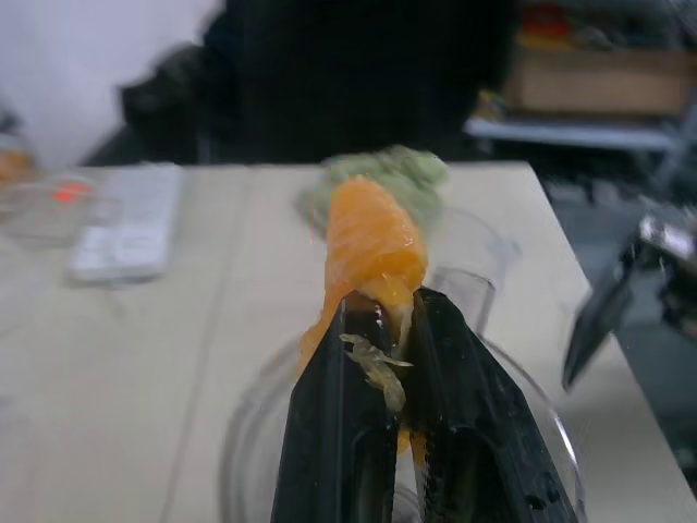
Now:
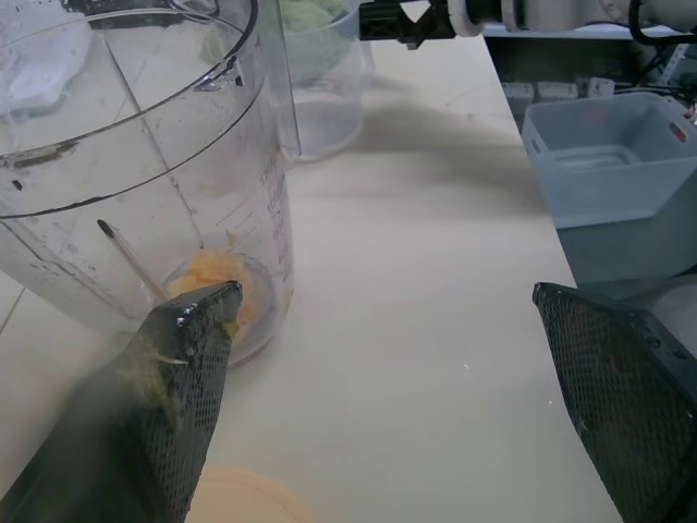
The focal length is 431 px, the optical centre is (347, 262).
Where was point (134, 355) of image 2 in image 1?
on the gripper
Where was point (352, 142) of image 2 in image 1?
hidden
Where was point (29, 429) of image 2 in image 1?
out of view
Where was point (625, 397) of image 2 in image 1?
on the gripper
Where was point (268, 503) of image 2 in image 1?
out of view
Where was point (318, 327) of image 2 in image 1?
out of view
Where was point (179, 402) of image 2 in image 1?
on the gripper
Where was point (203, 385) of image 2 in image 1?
on the gripper
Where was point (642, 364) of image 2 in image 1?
on the gripper
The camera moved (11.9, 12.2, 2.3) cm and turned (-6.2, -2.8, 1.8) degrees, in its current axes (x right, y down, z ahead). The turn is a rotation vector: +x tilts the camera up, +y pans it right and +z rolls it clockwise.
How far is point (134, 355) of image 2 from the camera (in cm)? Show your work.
In image 1: it moves with the camera, so can't triangulate
Estimated depth ≈ 6.2 cm
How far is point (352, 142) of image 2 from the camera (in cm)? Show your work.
In image 1: hidden, so can't triangulate
Estimated depth ≈ 37.9 cm
